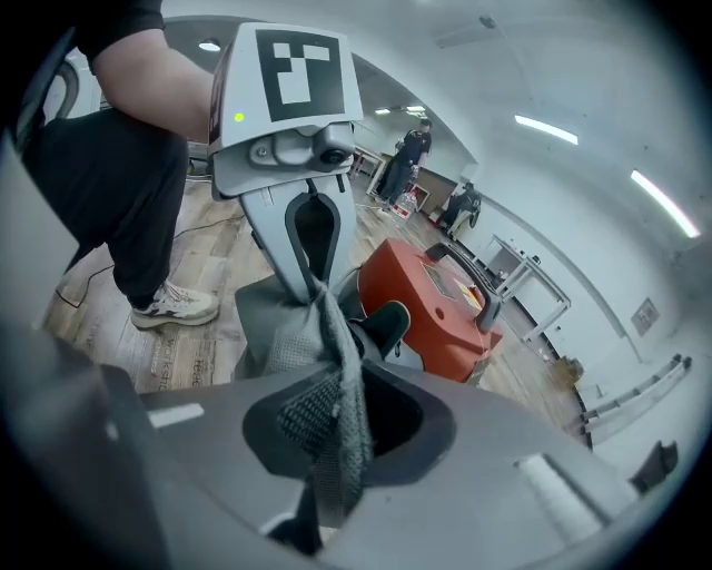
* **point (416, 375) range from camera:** 3 in.
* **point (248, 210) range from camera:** 4 in.
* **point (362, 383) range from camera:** 4 in.
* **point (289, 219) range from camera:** 5 in.
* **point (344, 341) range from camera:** 5 in.
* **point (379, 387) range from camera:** 3 in.
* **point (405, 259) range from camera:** 8 in.
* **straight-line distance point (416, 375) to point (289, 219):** 5 in.
